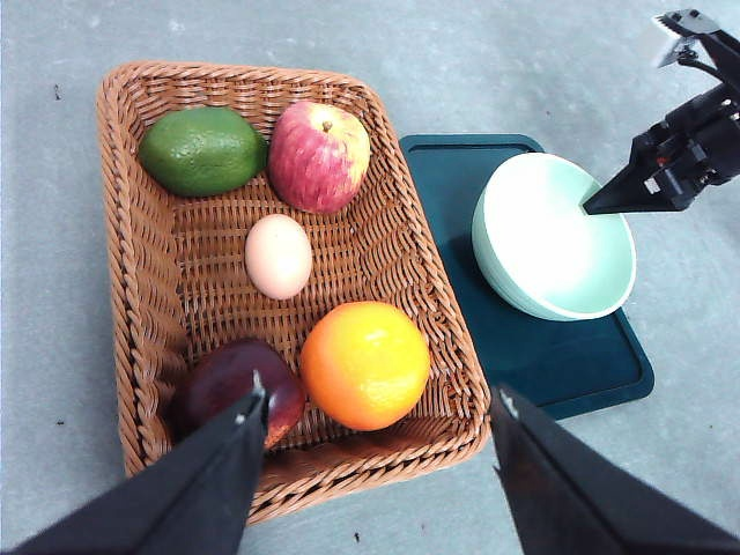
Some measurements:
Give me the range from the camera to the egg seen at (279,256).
roughly 33.6 centimeters
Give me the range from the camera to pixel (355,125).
roughly 36.9 centimeters
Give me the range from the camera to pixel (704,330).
roughly 49.2 centimeters
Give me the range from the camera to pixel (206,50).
roughly 46.8 centimeters
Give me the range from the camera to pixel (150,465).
roughly 9.0 centimeters
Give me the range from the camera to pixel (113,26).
roughly 44.9 centimeters
